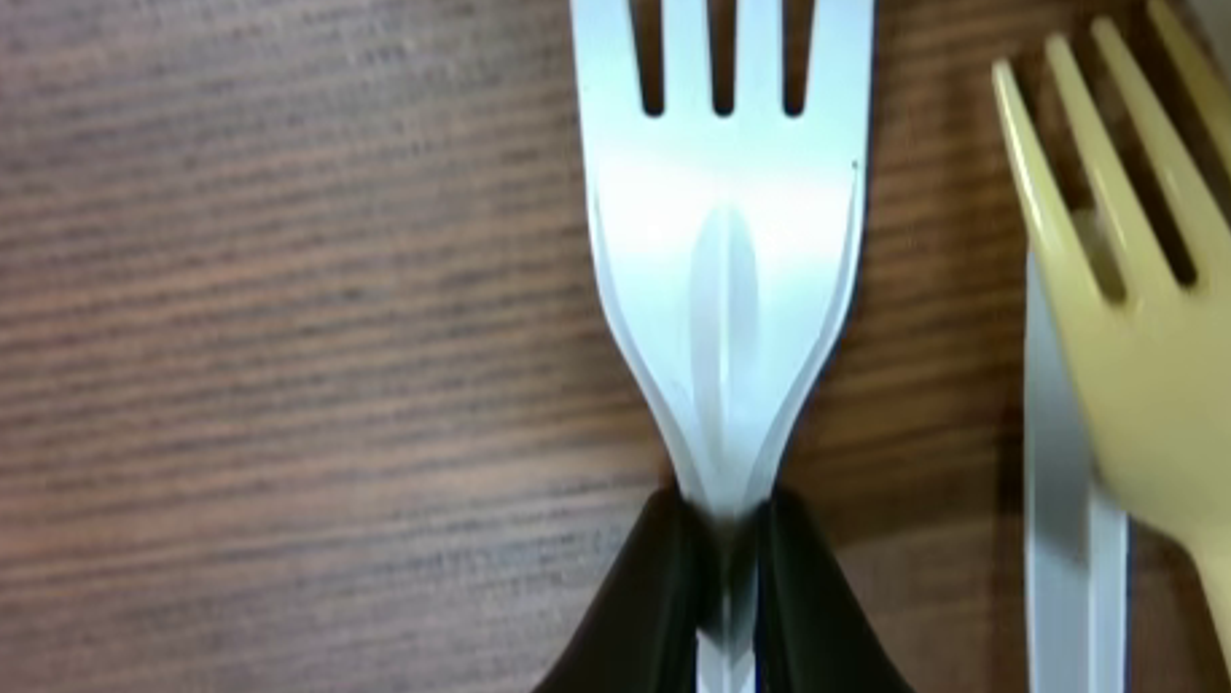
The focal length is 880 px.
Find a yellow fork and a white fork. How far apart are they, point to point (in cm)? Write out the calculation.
Yellow fork: at (1221, 369), depth ≈ 8.3 cm
White fork: at (724, 194), depth ≈ 8.6 cm
Gap in the image plane ≈ 5.1 cm
Depth gap = 8.6 - 8.3 = 0.3 cm
Straight-line distance = √(gap in the image plane² + depth gap²) = √(5.1² + 0.3²) = 5.1 cm
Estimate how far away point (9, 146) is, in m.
0.09
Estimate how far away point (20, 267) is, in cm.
9.5
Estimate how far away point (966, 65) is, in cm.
8.4
